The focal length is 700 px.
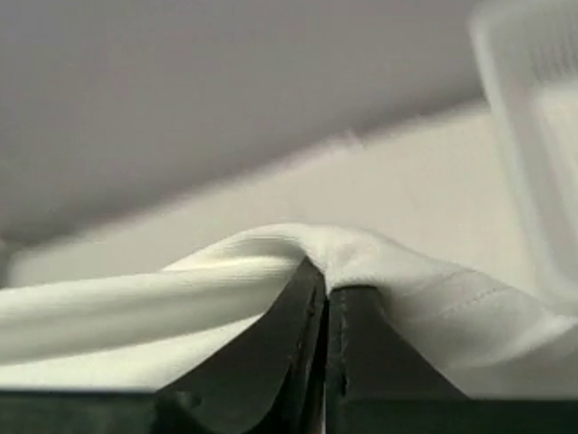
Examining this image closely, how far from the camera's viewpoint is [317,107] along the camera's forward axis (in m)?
0.77

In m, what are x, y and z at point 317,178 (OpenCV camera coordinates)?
(0.033, -0.043, 0.784)

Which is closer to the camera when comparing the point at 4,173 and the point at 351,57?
the point at 351,57

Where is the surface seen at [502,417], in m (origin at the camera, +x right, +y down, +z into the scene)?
(0.010, 0.010, 0.033)

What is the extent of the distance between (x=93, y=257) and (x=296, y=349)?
0.80 m

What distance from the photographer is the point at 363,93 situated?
75.7 cm

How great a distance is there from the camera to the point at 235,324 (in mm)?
153

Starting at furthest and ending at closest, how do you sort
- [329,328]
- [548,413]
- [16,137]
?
[16,137], [329,328], [548,413]

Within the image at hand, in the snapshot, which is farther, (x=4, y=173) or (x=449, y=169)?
(x=4, y=173)

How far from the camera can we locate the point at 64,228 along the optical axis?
92.3 cm

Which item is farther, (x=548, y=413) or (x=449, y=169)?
(x=449, y=169)

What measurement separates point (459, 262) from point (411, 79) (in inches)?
8.62

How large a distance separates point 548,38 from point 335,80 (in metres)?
0.23

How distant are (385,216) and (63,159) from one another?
14.94 inches

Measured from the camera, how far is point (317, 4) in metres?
0.67

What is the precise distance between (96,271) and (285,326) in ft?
2.54

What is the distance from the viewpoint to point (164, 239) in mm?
827

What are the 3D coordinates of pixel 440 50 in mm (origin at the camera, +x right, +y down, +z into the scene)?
(159, -175, 714)

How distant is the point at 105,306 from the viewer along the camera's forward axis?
0.525 ft

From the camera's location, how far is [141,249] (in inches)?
32.83

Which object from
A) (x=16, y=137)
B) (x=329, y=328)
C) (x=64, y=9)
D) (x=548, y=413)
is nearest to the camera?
(x=548, y=413)

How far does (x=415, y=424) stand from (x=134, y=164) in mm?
824

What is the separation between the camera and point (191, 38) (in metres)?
0.70
